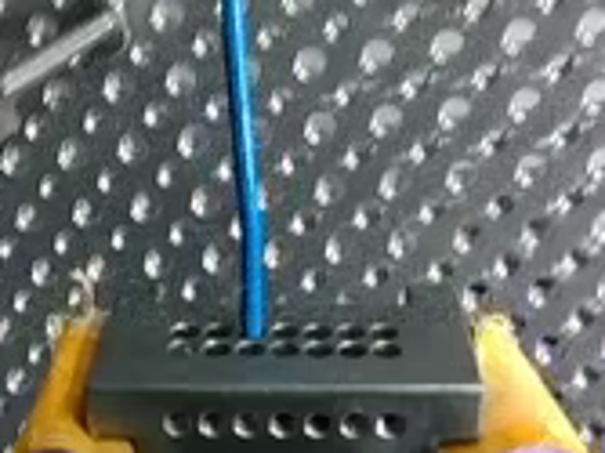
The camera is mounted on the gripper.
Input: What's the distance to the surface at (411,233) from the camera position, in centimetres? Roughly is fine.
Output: 33 centimetres
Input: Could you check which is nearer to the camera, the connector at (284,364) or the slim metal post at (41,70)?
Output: the connector
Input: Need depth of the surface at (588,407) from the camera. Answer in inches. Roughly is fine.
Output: 14 inches
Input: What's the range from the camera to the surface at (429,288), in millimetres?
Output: 341 millimetres
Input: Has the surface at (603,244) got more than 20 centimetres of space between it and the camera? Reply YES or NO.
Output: YES
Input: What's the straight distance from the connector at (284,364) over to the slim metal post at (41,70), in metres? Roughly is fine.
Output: 0.18 metres
